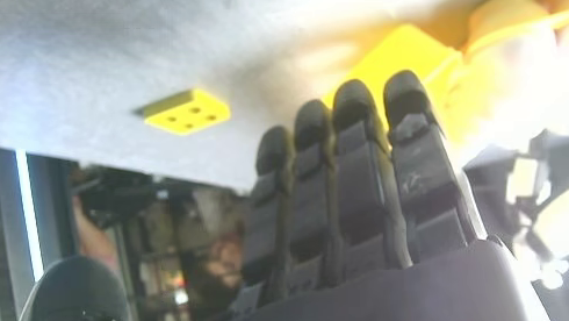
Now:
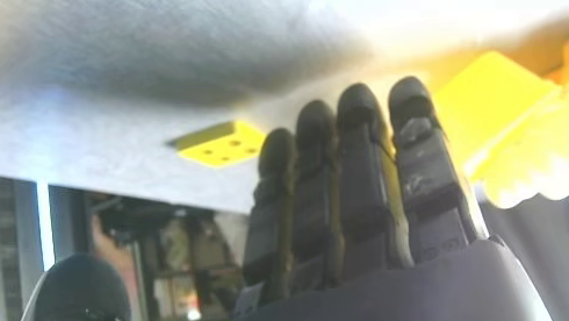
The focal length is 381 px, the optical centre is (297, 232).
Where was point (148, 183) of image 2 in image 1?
[120, 151]
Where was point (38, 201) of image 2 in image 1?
[18, 171]
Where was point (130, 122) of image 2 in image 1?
[99, 92]
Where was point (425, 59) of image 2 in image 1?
[350, 31]
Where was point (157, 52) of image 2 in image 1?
[116, 28]
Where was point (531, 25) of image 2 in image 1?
[434, 0]
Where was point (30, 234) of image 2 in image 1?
[14, 205]
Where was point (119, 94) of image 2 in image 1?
[86, 66]
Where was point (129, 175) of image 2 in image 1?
[102, 143]
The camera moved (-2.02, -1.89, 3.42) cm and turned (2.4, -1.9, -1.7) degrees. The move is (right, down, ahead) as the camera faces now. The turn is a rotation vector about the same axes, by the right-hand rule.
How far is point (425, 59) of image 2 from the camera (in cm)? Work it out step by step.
Same point in image 1: (350, 31)
Lens distortion: small
Without the rotation = (350, 31) rotated by (-2.4, 1.9, 1.7) degrees = (367, 52)
Parallax in x = 367 - 425 = -58 px
Pixels from centre = 367 - 297 = 70 px
Depth = (focal length * move right - pixels from centre * move ahead) / parallax = (381 * (-2.02) - 70 * 3.42) / (-58) = (-769.62 - 239.4) / (-58) = -1009.02 / (-58) = 17.4 cm
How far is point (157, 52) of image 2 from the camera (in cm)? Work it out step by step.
Same point in image 1: (116, 28)
Lens distortion: small
Without the rotation = (116, 28) rotated by (-2.4, 1.9, 1.7) degrees = (141, 46)
Parallax in x = 141 - 157 = -16 px
Pixels from centre = 141 - 297 = -156 px
Depth = (focal length * move right - pixels from centre * move ahead) / parallax = (381 * (-2.02) - (-156) * 3.42) / (-16) = (-769.62 - (-533.52)) / (-16) = -236.1 / (-16) = 14.8 cm
